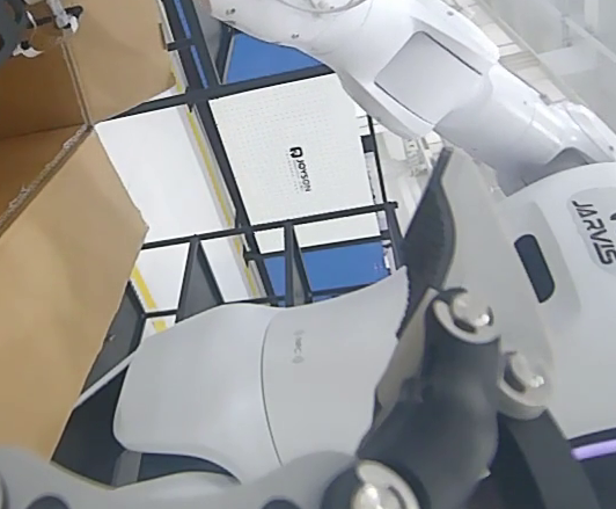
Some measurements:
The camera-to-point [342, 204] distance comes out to 402.0 centimetres.
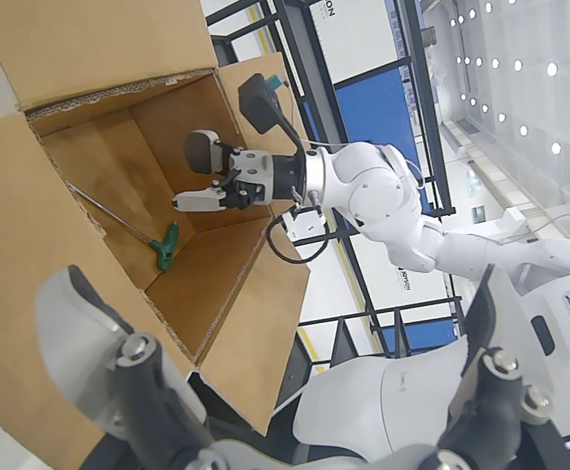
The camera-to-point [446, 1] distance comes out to 522.6 centimetres.
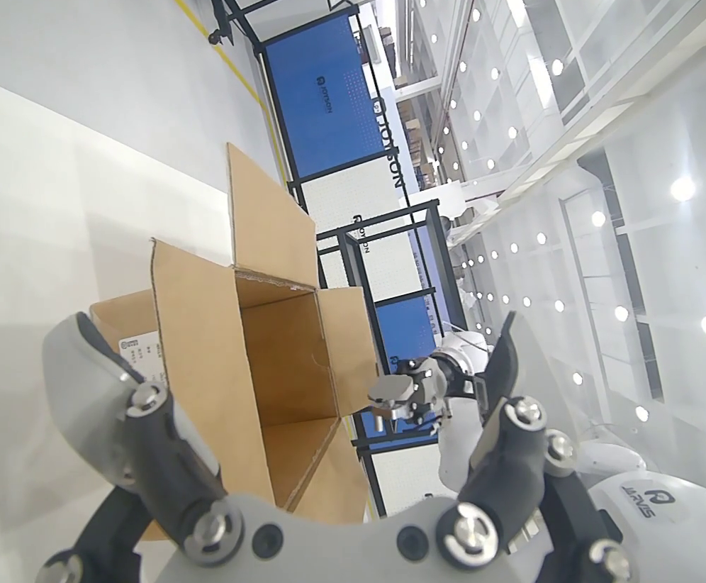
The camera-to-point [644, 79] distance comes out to 334.7 centimetres.
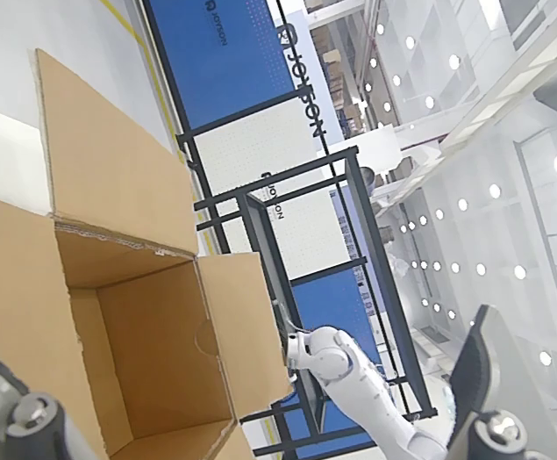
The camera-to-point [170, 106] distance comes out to 347.6 centimetres.
